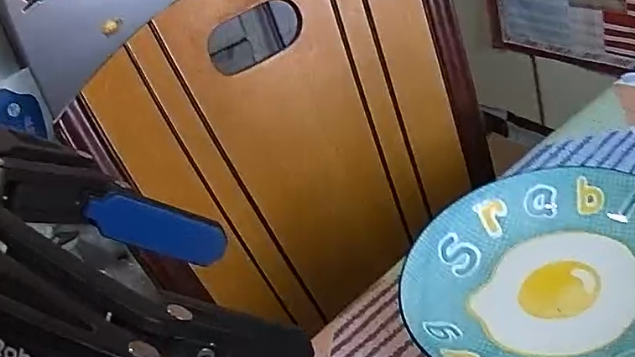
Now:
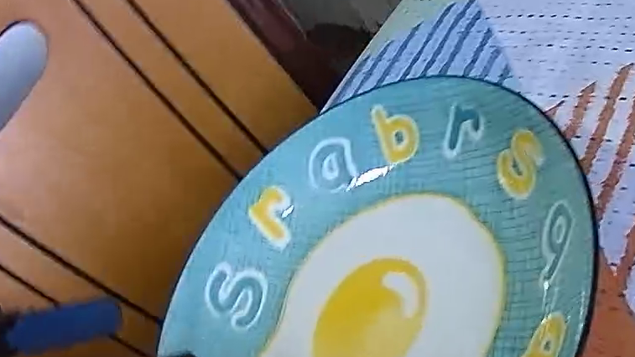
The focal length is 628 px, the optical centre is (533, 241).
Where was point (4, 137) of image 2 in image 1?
[241, 78]
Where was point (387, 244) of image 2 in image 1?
[575, 254]
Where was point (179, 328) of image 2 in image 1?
[419, 259]
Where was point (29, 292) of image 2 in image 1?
[212, 201]
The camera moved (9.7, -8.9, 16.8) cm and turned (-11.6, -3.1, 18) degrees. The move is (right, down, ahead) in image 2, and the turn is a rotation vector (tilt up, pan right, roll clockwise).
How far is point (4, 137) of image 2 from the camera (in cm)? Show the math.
In image 1: (241, 78)
Lens distortion: too large to triangulate
Depth ≈ 32.7 cm
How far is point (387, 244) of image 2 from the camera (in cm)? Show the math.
In image 1: (575, 254)
Lens distortion: small
Corrected for the turn = (575, 254) rotated by (11.6, 3.1, -18) degrees = (592, 108)
Shift in x = 592 - 387 = 205 px
Pixels from centre = 592 - 533 = 59 px
Depth = (focal length * move right - pixels from centre * move ahead) / shift = (628 * 9.7 - 59 * 16.8) / 205 = (6091.6 - 991.2) / 205 = 5100.4 / 205 = 24.9 cm
